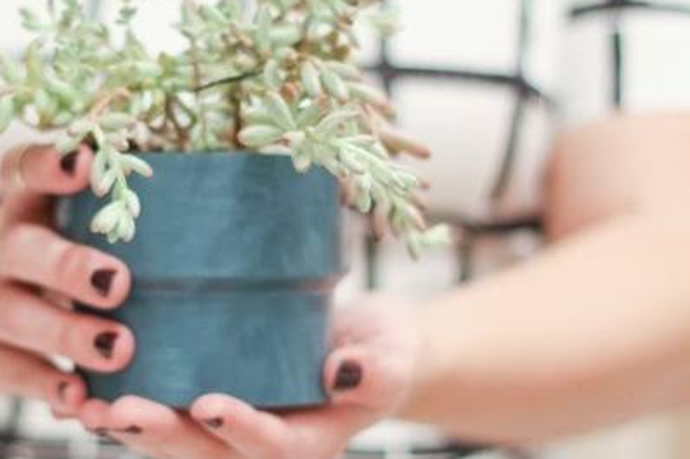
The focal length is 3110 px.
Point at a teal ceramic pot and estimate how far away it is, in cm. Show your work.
Location: (224, 279)
Endpoints: (214, 390), (234, 155)
Size in the image = sqrt((234 - 214)**2 + (390 - 155)**2) = 236 px
Real size ~ 8.8 cm
Depth = focal length * real size / size in the image = 3110 * 8.8 / 236 = 116.0 cm
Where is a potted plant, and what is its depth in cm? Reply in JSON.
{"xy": [198, 165], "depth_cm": 114.0}
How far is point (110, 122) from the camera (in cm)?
112.8
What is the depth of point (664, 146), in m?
1.412
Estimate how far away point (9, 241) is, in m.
1.186
